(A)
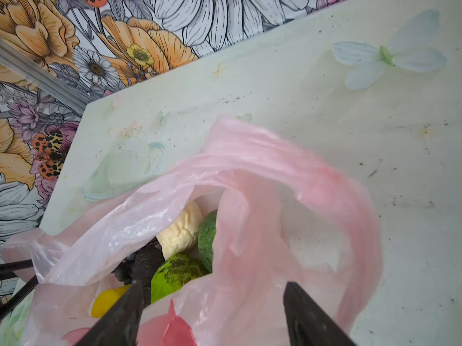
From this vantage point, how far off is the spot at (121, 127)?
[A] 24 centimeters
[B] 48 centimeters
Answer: B
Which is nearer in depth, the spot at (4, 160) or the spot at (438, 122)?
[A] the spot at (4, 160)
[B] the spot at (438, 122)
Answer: B
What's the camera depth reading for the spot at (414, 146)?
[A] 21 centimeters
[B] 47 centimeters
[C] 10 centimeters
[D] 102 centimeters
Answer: A
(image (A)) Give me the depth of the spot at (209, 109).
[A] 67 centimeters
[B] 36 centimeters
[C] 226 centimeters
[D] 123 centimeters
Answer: B
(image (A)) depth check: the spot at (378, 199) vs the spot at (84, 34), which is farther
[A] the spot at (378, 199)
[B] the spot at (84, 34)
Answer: B
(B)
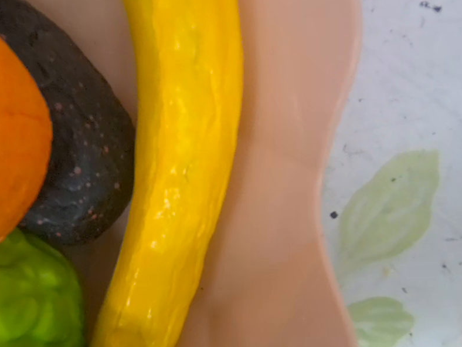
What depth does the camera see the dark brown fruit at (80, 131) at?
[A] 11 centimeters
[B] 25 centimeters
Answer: A
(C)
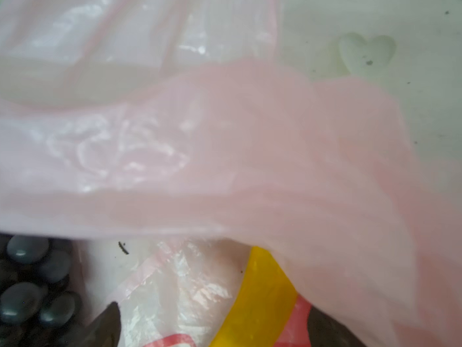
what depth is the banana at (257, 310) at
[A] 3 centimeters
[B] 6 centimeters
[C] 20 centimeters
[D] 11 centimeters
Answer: D
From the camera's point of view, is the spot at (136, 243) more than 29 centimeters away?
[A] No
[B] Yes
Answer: A
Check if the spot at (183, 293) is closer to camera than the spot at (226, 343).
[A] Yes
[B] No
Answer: B
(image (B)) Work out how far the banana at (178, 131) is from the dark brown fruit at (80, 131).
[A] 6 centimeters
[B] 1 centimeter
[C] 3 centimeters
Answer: C
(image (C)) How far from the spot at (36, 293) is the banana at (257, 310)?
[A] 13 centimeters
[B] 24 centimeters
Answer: A
